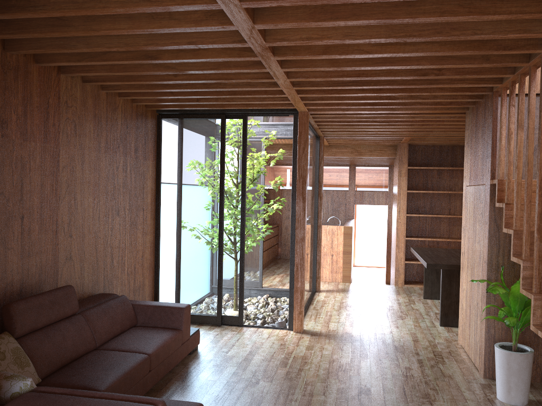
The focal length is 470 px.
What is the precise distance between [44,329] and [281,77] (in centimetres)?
233

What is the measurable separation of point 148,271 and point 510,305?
3.48 meters

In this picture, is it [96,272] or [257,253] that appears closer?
[96,272]

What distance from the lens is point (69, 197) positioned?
3.61m

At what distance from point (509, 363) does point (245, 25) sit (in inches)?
112

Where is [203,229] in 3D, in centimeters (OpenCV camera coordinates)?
(-81, 25, 507)

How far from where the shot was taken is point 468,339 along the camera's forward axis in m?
4.29

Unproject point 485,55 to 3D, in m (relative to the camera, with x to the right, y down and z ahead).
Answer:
(1.31, -0.95, 2.97)

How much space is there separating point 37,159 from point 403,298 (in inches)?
199

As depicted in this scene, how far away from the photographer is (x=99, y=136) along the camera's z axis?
400 centimetres

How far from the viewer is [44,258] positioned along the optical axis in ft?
11.0

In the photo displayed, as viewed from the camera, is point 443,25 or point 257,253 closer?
point 443,25

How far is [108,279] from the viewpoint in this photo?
4.21 m

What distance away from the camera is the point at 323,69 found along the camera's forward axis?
10.4ft

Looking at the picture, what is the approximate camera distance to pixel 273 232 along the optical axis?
9725 mm

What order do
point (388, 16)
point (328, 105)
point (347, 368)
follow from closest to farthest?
point (388, 16) < point (347, 368) < point (328, 105)

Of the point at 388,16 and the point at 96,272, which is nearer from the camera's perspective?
the point at 388,16

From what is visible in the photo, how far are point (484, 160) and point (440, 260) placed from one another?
182 cm

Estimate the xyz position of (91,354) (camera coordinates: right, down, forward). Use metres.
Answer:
(-1.28, 1.02, 3.20)

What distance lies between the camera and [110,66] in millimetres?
3407

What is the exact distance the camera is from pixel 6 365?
2.51 meters

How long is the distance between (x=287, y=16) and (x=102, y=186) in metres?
2.48

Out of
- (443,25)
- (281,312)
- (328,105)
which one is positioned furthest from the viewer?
(281,312)
